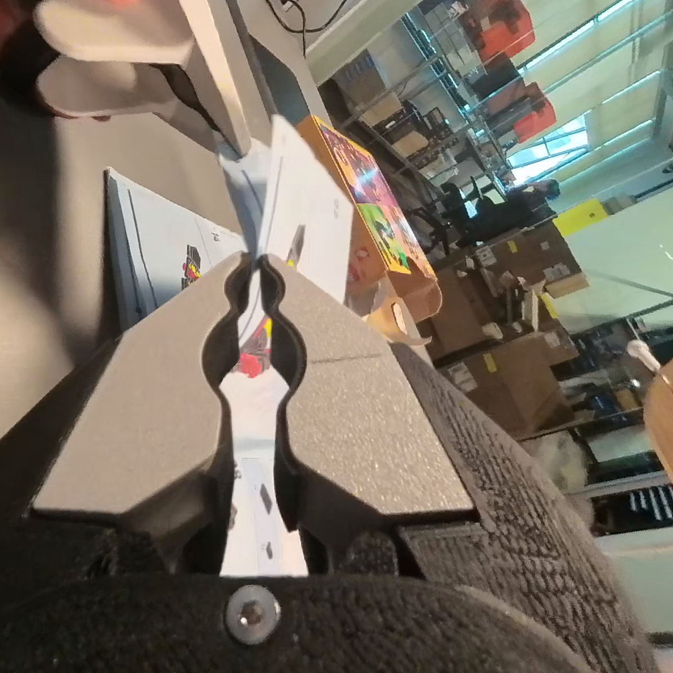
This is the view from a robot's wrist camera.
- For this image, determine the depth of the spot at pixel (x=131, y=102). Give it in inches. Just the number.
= 6.2
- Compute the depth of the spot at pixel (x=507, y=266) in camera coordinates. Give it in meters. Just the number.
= 3.854
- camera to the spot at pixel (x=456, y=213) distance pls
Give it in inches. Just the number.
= 163.6
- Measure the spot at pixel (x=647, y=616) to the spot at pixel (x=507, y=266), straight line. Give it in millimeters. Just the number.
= 2516
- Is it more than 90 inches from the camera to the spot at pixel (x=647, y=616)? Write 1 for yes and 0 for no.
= 1
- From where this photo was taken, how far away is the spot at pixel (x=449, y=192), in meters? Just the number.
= 4.490
